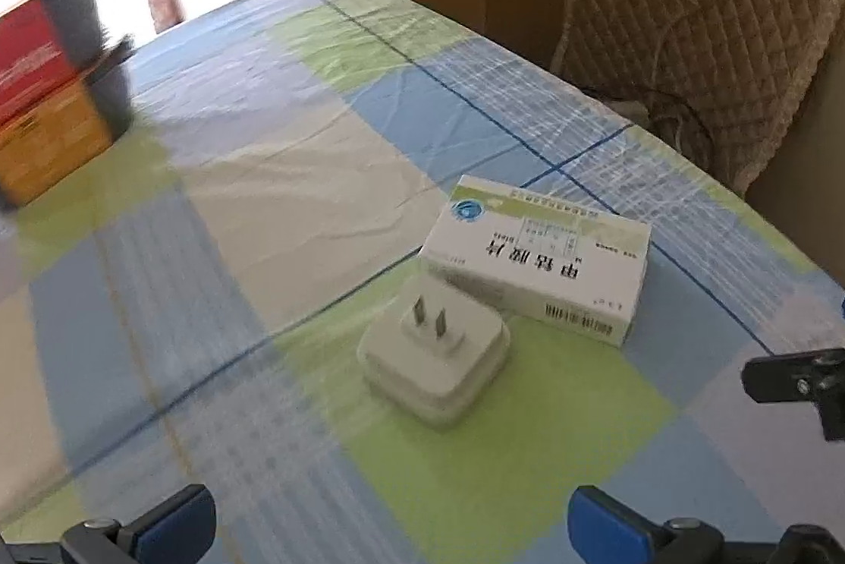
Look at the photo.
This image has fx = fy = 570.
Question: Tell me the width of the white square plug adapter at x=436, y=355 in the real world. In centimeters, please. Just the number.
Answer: 6.4

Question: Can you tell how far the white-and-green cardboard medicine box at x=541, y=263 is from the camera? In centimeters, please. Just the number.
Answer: 28.7

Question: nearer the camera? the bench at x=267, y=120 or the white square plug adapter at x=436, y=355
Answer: white square plug adapter

